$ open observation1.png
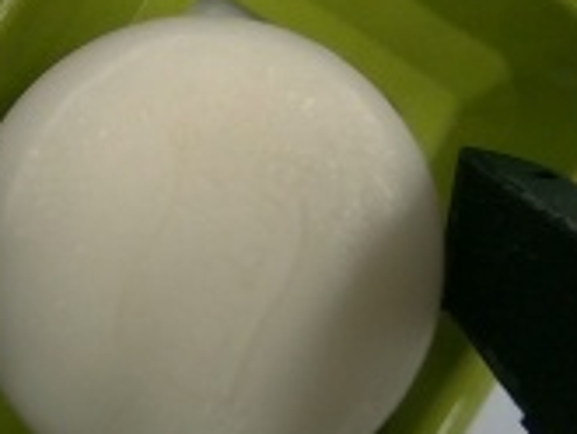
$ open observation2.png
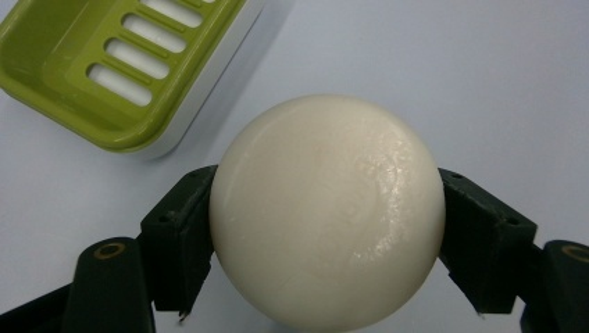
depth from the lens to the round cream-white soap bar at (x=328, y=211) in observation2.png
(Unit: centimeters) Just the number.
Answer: 7.4
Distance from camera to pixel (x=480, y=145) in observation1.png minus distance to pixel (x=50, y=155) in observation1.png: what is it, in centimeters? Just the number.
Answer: 6.2
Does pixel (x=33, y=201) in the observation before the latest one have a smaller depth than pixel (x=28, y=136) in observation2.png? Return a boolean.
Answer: true
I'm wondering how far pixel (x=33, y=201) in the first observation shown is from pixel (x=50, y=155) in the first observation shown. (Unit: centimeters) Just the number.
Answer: 0.6
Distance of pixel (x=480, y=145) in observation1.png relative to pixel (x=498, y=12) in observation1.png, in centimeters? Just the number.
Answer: 2.4
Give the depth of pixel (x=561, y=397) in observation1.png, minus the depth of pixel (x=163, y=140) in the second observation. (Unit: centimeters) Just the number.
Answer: -5.6
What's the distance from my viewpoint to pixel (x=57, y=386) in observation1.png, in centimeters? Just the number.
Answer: 8.3
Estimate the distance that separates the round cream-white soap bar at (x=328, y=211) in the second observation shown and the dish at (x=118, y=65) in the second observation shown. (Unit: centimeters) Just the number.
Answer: 15.6
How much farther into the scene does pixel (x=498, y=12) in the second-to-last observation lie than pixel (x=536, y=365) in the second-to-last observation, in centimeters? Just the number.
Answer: 4.5
